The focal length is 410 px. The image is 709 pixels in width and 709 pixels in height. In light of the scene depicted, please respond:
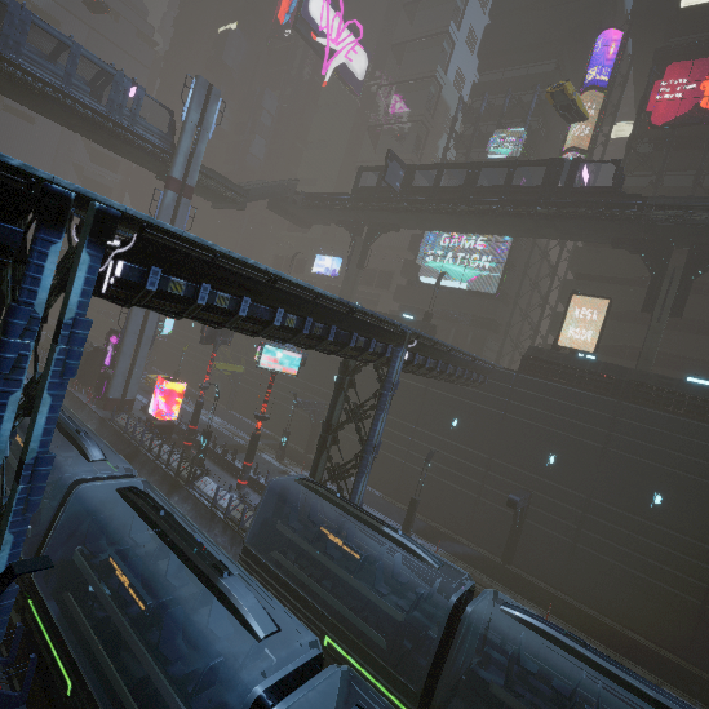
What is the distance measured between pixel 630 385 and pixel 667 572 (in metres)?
10.1

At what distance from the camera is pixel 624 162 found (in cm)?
3479

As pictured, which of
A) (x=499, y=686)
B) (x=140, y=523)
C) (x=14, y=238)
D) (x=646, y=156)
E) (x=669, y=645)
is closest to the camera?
(x=14, y=238)

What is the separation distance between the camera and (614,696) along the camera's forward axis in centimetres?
1723

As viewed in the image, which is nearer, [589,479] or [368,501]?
[589,479]

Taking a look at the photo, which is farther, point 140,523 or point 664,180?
point 664,180

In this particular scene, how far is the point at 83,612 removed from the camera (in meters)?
10.9

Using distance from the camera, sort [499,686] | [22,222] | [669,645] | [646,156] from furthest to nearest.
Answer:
[646,156]
[669,645]
[499,686]
[22,222]

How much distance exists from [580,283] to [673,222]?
11396 mm

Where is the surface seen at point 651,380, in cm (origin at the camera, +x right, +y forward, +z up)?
(1732, 2467, -150)

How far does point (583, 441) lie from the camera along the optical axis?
25.6 m

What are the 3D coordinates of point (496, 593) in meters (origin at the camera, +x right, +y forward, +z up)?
(7.62, 22.61, -12.87)

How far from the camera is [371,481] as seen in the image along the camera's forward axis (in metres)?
33.7

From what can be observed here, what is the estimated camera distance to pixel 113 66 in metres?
29.3

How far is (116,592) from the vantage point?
9611 millimetres

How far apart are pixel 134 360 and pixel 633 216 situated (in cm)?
3727

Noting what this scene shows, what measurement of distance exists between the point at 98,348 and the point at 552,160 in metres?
39.8

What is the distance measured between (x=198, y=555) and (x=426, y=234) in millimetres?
42547

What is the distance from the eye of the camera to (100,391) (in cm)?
3425

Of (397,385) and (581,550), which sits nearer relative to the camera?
(397,385)

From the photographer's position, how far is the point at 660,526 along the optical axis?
23.1 metres

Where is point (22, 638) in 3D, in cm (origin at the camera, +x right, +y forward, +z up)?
(-952, 1164, -813)

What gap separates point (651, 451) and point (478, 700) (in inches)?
689
